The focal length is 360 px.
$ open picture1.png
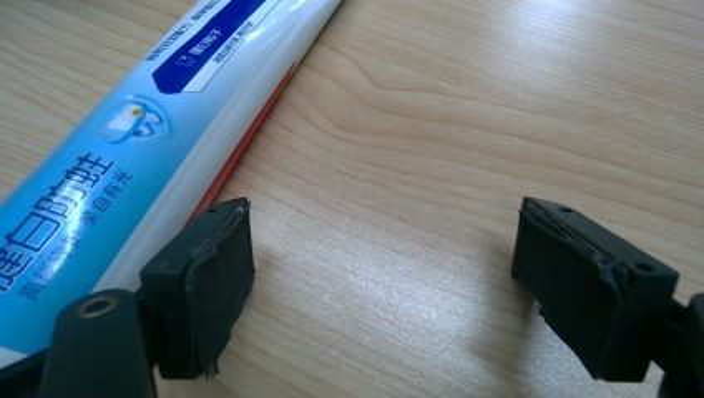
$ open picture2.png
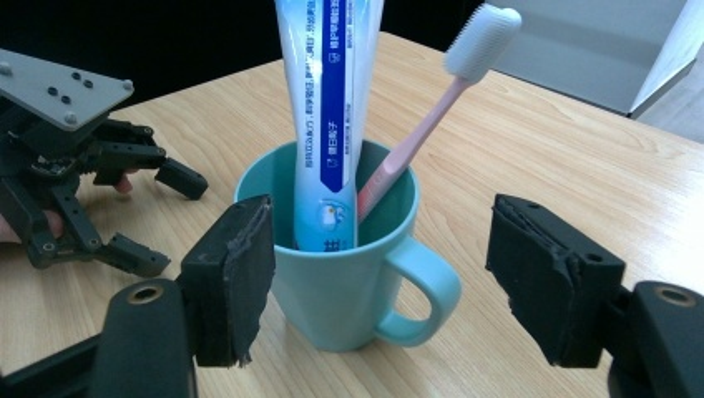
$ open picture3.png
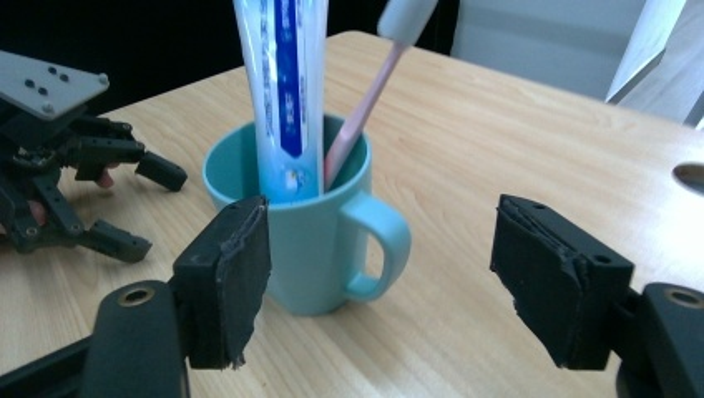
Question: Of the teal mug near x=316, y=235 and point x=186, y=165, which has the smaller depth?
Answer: The teal mug near x=316, y=235

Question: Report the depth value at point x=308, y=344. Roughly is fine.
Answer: Approx. 21 centimeters

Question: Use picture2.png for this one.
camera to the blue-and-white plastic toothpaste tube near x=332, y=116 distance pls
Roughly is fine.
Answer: Approx. 16 centimeters

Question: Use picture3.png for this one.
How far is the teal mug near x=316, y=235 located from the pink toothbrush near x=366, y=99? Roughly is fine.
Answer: Approx. 7 centimeters

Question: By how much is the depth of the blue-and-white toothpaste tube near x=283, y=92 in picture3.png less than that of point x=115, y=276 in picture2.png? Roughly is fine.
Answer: 9 centimeters

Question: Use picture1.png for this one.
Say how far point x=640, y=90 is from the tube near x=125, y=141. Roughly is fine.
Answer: Approx. 18 centimeters

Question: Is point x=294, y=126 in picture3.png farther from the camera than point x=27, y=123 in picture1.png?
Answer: Yep

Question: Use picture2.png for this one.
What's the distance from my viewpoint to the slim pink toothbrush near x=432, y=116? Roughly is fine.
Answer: Approx. 16 centimeters

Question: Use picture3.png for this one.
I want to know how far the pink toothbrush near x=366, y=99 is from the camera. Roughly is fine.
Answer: Approx. 18 centimeters

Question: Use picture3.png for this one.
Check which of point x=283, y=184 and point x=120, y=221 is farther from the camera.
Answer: Point x=120, y=221

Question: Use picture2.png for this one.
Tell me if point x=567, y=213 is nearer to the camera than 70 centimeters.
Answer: Yep

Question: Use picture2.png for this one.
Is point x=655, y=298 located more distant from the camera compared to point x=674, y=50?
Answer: Nope

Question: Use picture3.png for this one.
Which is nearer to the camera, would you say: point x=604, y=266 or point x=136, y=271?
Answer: Point x=604, y=266

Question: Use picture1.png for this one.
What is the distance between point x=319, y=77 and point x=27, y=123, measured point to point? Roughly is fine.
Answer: Approx. 11 centimeters

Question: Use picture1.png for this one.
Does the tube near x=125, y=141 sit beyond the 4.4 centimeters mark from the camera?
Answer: Yep

